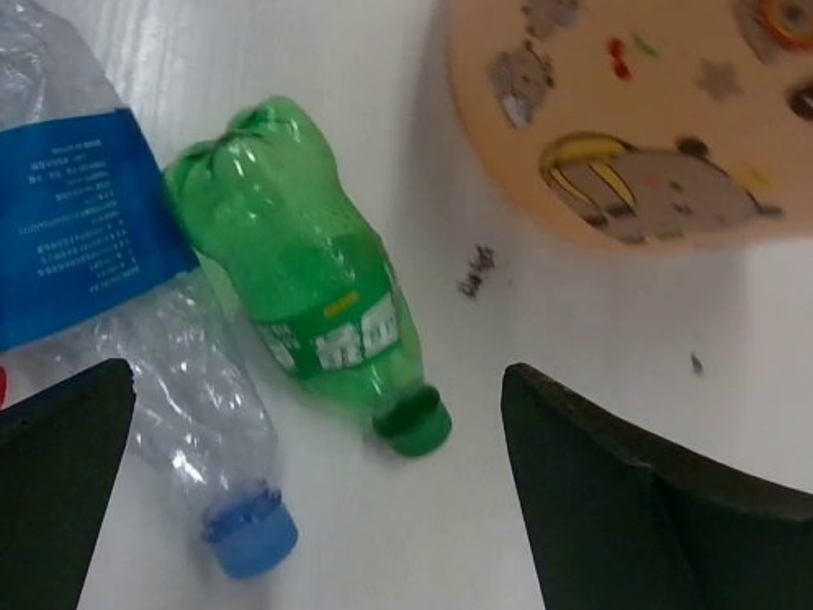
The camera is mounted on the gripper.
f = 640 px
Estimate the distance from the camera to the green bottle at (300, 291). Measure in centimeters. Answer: 22.4 centimeters
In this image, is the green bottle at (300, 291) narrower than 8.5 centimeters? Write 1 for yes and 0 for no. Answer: 1
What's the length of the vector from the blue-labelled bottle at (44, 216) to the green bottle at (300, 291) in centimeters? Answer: 8.5 centimeters
